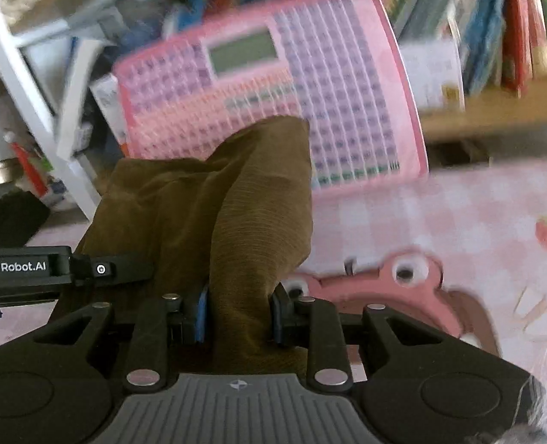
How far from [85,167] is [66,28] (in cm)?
24.6

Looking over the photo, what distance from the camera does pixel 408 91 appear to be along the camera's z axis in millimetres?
277

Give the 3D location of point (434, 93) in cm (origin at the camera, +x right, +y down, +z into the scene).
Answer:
(18.3, -13.9, 30.3)

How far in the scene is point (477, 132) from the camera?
28.9cm

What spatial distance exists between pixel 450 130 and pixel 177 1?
349 millimetres

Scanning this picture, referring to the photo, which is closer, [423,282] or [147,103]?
[423,282]

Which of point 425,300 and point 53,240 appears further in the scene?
point 53,240

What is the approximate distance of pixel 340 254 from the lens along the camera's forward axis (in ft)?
0.862

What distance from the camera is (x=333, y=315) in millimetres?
87

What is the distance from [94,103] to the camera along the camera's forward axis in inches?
13.90

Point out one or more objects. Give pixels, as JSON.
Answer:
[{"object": "bookshelf", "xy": [504, 112]}]

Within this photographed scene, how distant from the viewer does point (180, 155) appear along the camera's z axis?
0.334 metres

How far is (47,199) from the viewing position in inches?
22.08

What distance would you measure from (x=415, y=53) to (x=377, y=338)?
322mm

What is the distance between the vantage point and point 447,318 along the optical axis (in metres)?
0.187

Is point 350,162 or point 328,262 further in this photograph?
point 350,162

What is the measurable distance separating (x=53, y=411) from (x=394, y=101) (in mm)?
326

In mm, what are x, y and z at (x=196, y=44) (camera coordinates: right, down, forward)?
(-79, -191, 300)
